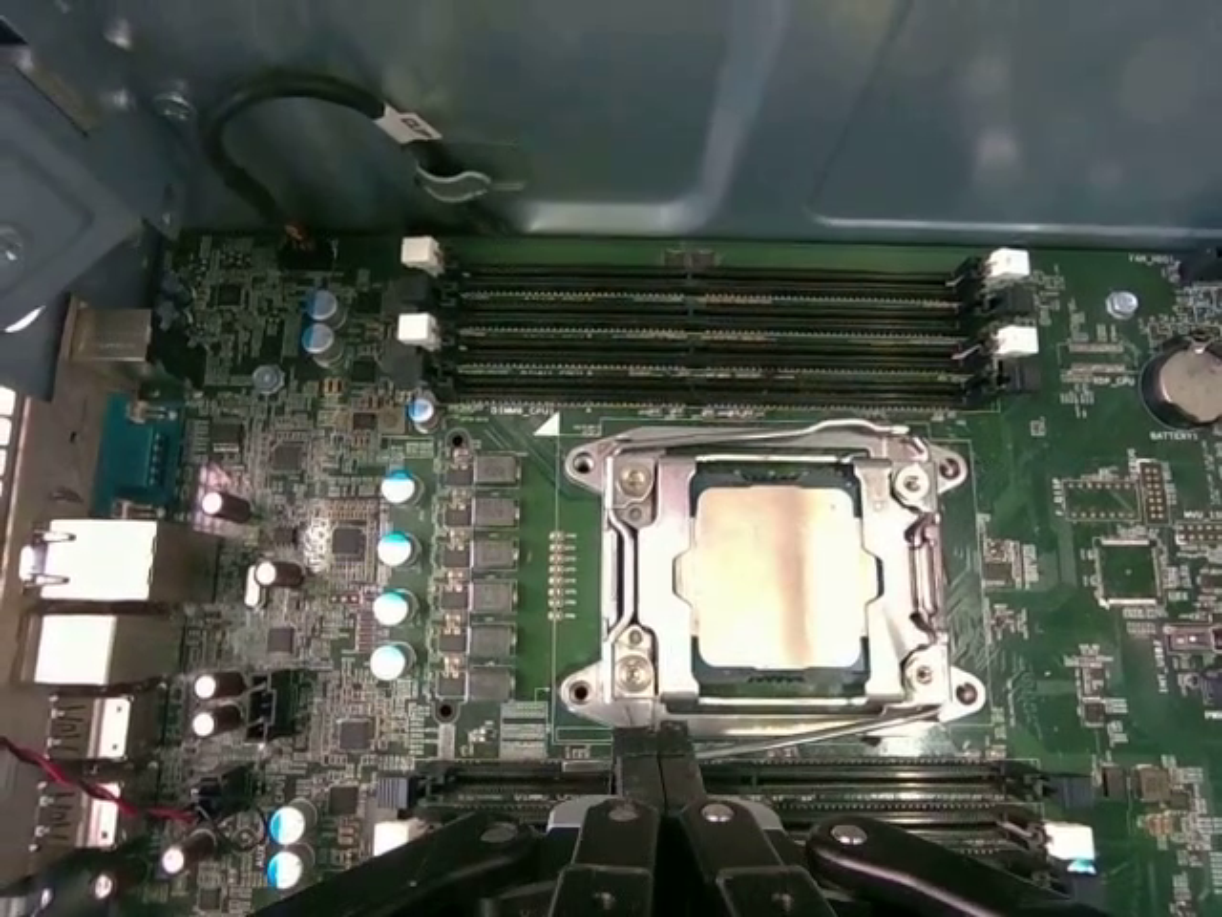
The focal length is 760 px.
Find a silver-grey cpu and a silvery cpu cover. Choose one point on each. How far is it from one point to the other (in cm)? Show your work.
Silver-grey cpu: pixel (774, 574), depth ≈ 18.0 cm
Silvery cpu cover: pixel (638, 574), depth ≈ 18.3 cm
Difference in the image plane ≈ 3.2 cm
Depth difference = 18.3 - 18.0 = 0.3 cm
Straight-line distance = √(difference in the image plane² + depth difference²) = √(3.2² + 0.3²) = 3.2 cm
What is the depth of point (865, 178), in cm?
18.0
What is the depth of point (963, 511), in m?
0.19
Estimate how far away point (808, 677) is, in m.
0.18
